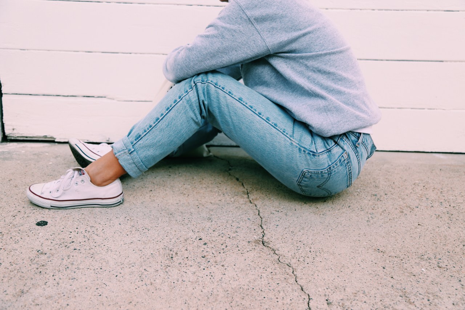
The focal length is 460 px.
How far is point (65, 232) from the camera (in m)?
1.171
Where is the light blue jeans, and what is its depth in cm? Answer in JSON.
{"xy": [249, 132], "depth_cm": 125.4}
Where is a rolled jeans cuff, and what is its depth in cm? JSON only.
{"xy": [128, 157], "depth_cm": 127.2}
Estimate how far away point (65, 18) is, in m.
1.700
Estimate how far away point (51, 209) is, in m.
1.276
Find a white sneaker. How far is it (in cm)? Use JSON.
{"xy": [75, 192], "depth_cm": 127.8}
